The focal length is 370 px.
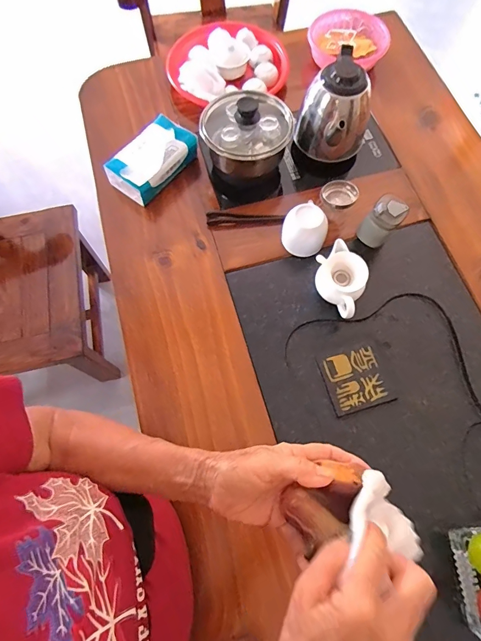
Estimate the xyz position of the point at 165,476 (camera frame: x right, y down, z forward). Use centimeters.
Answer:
(-6.9, 14.2, 33.3)

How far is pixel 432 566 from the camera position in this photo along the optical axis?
19.70 inches

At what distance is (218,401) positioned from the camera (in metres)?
0.566

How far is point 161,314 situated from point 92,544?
0.379m

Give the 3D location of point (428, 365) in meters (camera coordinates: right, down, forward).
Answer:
(0.305, 0.073, 0.594)

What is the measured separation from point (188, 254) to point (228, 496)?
440mm

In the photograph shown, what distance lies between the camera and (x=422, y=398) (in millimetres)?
573

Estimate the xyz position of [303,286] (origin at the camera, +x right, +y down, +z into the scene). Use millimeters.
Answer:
(110, -60, 637)

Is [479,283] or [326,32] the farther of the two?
[326,32]

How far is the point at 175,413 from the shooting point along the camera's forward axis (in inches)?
21.75

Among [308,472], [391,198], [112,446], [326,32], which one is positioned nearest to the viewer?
[308,472]

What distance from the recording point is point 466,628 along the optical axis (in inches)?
18.68

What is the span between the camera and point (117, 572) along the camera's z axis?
0.974 ft

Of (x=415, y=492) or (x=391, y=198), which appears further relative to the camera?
(x=391, y=198)

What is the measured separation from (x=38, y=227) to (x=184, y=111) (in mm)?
572

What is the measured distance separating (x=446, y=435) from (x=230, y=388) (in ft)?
1.097

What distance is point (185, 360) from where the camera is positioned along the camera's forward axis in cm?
59.0

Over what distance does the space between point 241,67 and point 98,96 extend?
1.107ft

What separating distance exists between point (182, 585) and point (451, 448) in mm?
423

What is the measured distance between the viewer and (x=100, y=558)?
285mm

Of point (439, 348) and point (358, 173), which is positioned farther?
point (358, 173)

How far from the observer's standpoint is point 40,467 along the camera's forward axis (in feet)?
1.093

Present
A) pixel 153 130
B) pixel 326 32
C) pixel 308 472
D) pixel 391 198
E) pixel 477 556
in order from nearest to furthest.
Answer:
pixel 308 472, pixel 477 556, pixel 391 198, pixel 153 130, pixel 326 32
